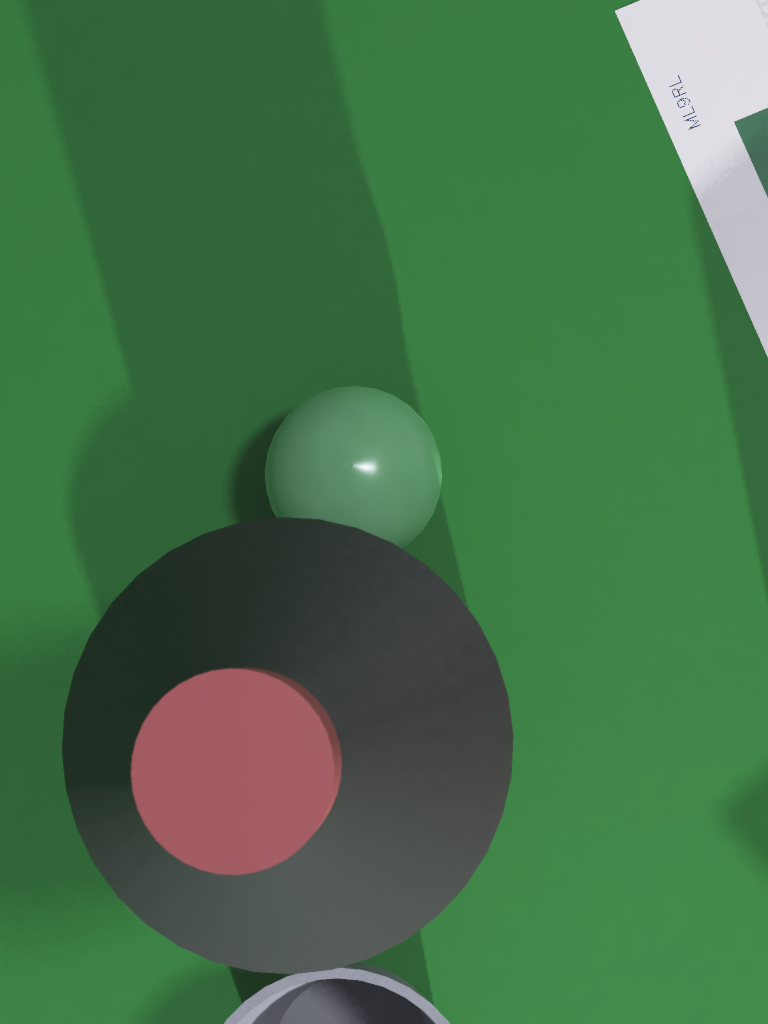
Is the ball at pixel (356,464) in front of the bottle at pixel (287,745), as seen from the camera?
no

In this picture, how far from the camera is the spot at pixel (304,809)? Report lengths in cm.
Estimated at 24.1 centimeters.

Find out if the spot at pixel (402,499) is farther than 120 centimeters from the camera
no

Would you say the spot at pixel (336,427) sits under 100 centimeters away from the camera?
yes

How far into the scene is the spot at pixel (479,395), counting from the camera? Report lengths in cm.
The depth is 55.9 centimeters.

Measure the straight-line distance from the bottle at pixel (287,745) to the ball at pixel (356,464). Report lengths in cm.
26.4 centimeters

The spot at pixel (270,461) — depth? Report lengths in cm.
Looks like 52.0 centimeters.

